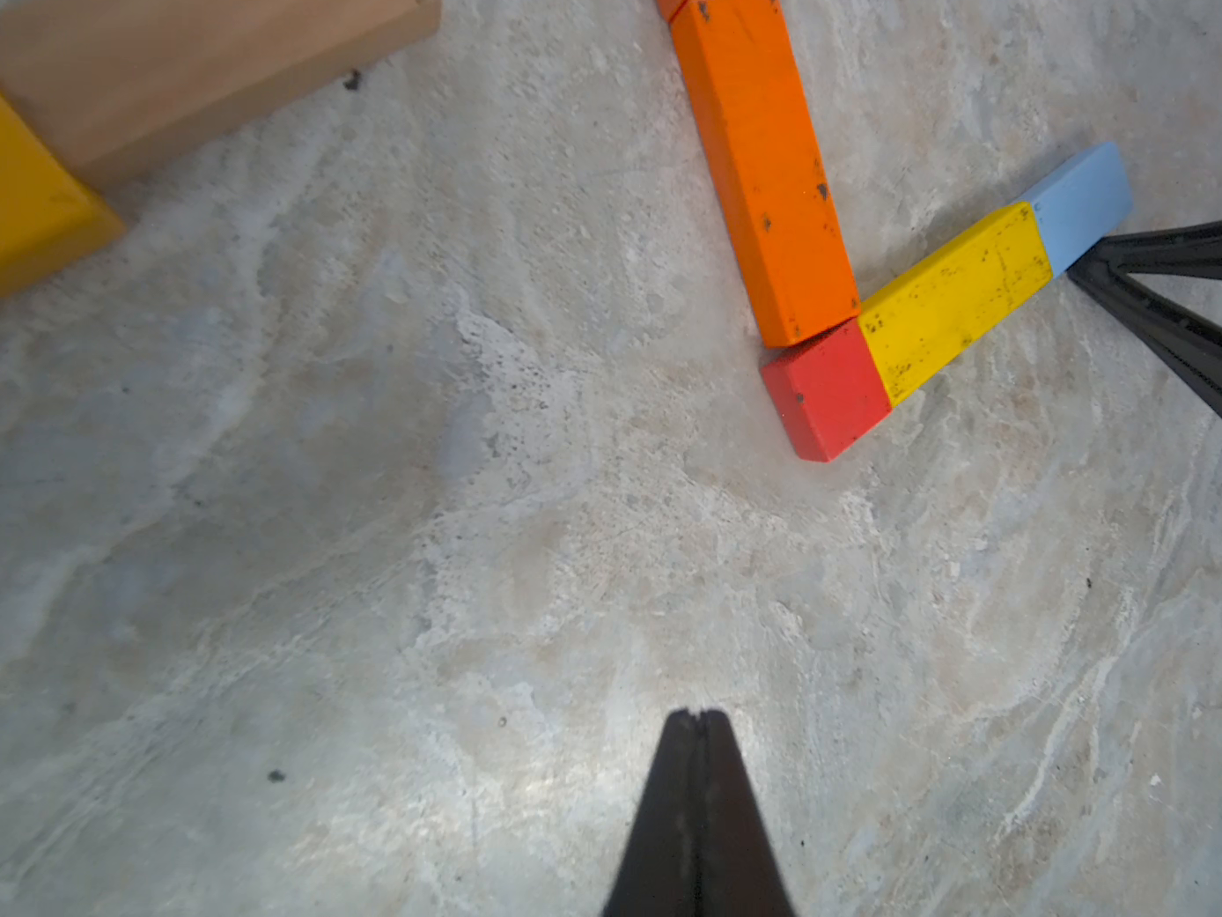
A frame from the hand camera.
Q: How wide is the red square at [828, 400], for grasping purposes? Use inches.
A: Roughly 1.3 inches
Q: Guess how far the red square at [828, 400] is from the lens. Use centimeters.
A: Roughly 17.2 centimeters
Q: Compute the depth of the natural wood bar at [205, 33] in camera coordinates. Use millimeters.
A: Roughly 110 millimeters
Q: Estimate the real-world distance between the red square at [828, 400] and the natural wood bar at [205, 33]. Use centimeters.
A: Roughly 15.7 centimeters
